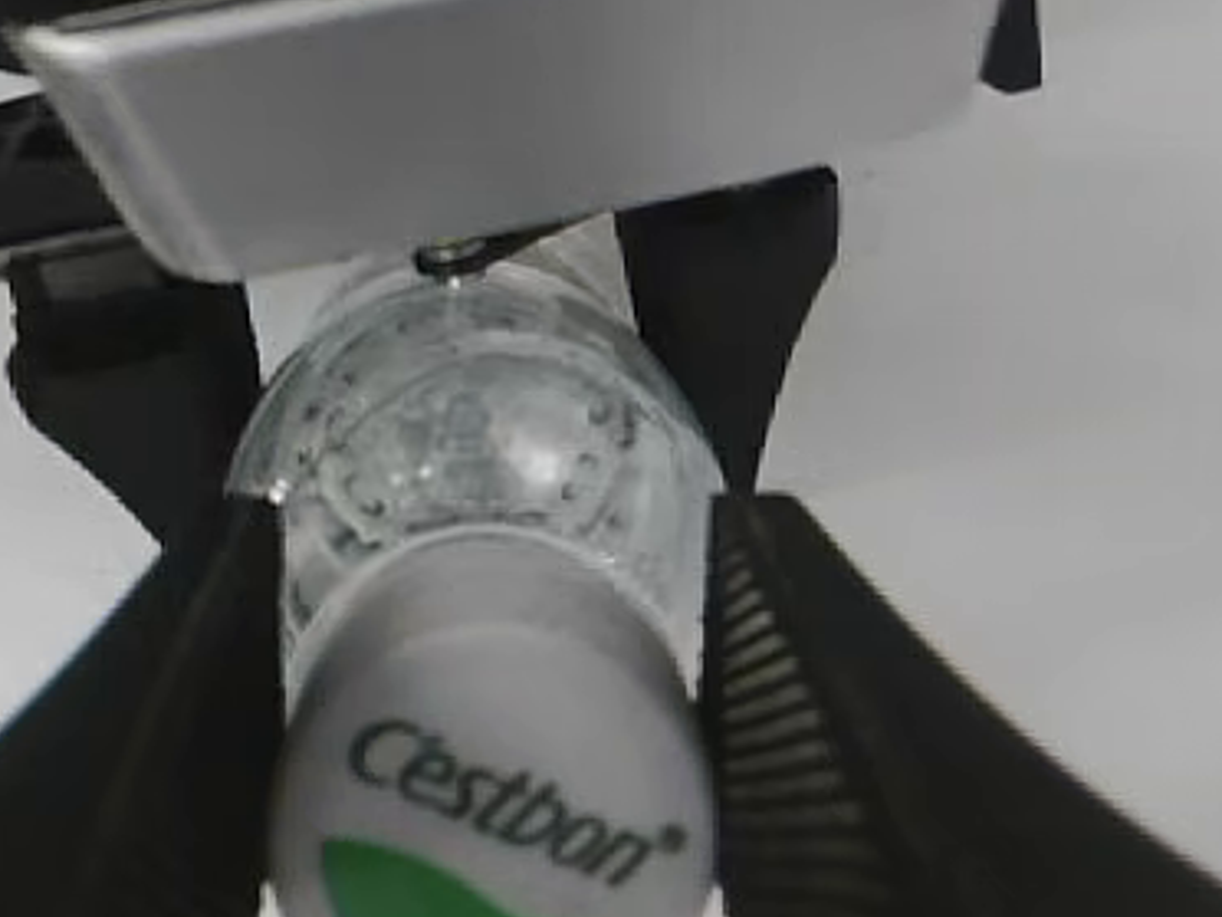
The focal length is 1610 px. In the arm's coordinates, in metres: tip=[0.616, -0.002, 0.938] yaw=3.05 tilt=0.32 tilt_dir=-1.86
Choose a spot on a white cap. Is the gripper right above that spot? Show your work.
White cap: at (484, 852)
Spot straight below the gripper: (501, 620)
Offset right in the picture ~ -0.002 m
Offset up in the picture ~ -0.011 m
Picture right, in the arm's axes = (cos(yaw), sin(yaw)) = (cos(3.05), sin(3.05)) = (-0.996, 0.091)
Picture up, in the arm's axes = (-sin(yaw), cos(yaw)) = (-0.091, -0.996)
Move = offset right * picture right + offset up * picture up = -0.002 * (-0.996, 0.091) + (-0.011) * (-0.091, -0.996) = (0.003, 0.011) m
New position = tip + move = (0.616, -0.002) + (0.003, 0.011) = (0.619, 0.009) m
Distance to move = sqrt(0.003**2 + 0.011**2) = 0.011 m
Lined up (within 0.02 m)? 0.011 < 0.02, so yes
